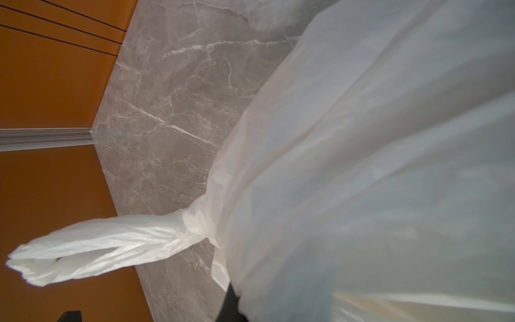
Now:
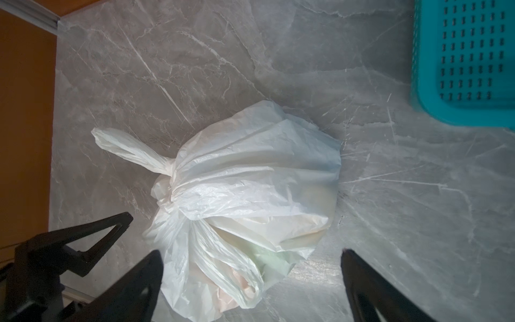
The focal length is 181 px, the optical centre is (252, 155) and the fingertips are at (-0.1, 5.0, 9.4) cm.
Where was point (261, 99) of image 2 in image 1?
[277, 48]
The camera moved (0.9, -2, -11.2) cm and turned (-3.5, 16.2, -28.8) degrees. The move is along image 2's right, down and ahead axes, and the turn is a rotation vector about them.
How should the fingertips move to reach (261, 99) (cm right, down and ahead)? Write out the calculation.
In image 1: (277, 48)
Lens distortion: small
Corrected for the turn = (277, 48) rotated by (3.5, -16.2, 28.8) degrees = (279, 51)
Disparity in y = 51 − 99 = -48 px
Pixels from centre = 51 − 155 = -104 px
Depth = (focal length × move down − pixels from centre × move ahead) ÷ disparity = (181 × (-2) − (-104) × (-11.2)) ÷ (-48) = (-362 − 1164.8) ÷ (-48) = -1526.8 ÷ (-48) = 31.8 cm
Right of the camera ≈ 1.6 cm
Down from the camera ≈ -9.2 cm
From the fingertips = (right, down, depth) − fingertips = (1.6, -9.2, 31.8) − (-0.1, 5.0, 9.4) = (1.7, -14.2, 22.4) cm
Between the fingers? no
